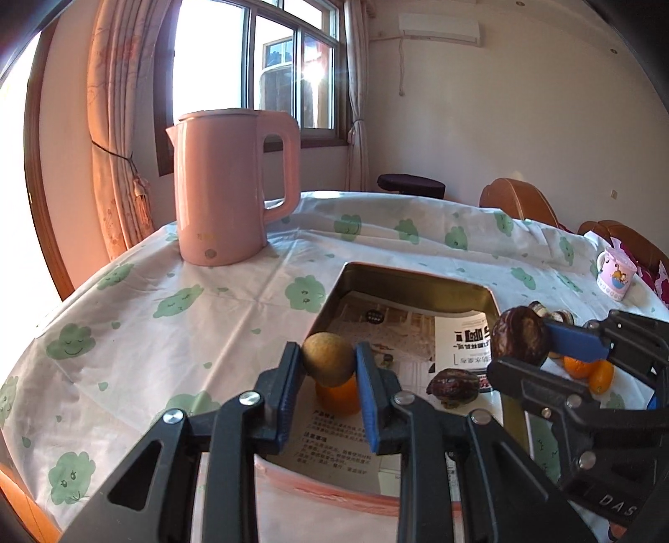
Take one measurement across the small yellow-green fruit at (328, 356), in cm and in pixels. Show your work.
Physical size: about 2.5 cm
Opposite edges: (328, 332), (328, 386)
Size in the image = 386 - 332 = 54 px
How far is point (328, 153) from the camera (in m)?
1.89
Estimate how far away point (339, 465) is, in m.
0.13
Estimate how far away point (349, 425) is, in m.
0.15
